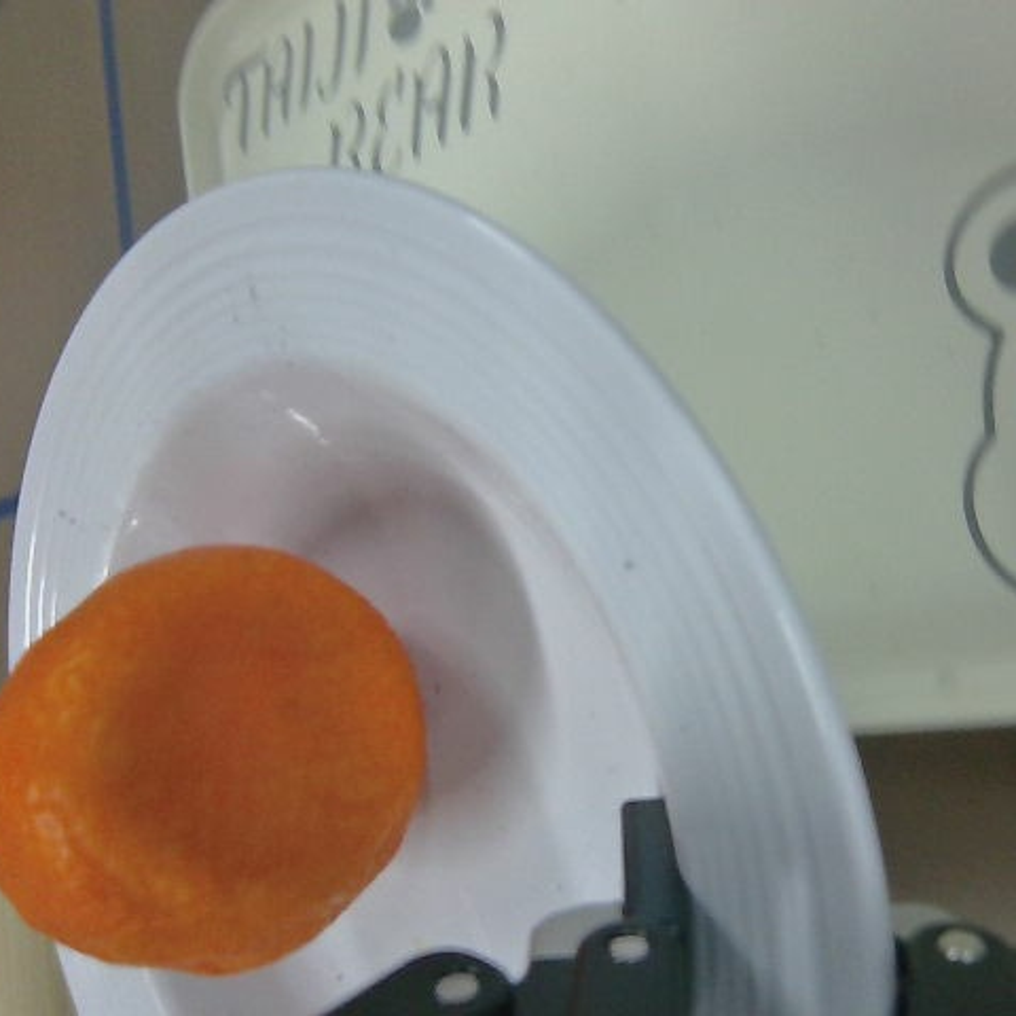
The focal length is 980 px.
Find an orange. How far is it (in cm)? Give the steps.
Location: (195, 763)
Opposite edges: (60, 624), (343, 907)
Size in pixels = √((343 − 60)² + (907 − 624)²) = 400 px
Physical size ≈ 6.5 cm
Distance = focal length × physical size ÷ size in pixels = 980 × 6.5 ÷ 400 = 15.9 cm
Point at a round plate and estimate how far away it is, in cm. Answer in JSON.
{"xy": [327, 369], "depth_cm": 14.9}
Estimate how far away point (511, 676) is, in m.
0.170
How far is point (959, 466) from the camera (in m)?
0.203
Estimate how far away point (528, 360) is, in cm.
12.5
